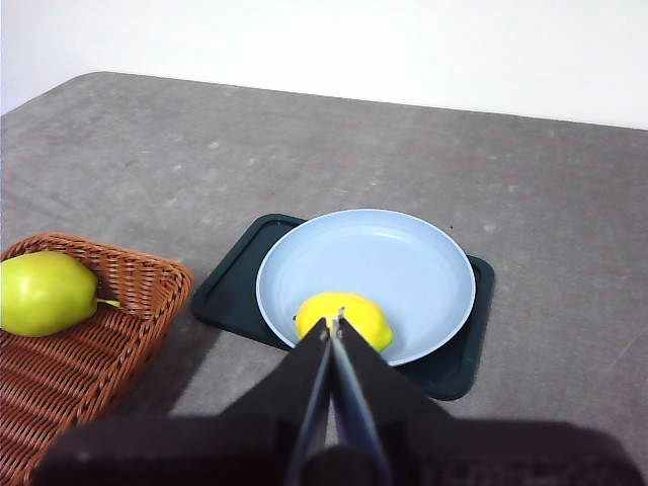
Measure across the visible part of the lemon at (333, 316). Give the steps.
Physical size ≈ 7.4 cm
Endpoints: (298, 310), (390, 326)
Apparent size = √((390 - 298)² + (326 - 310)²) = 93 px
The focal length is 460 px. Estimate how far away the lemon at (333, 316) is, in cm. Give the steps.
Depth = focal length · physical size / apparent size = 460 · 7.4 / 93 = 36.6 cm
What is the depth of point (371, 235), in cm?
48.3
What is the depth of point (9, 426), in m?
0.355
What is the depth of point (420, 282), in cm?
43.3
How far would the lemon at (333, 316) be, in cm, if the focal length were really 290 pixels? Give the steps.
Depth = focal length · physical size / apparent size = 290 · 7.4 / 93 = 23.1 cm
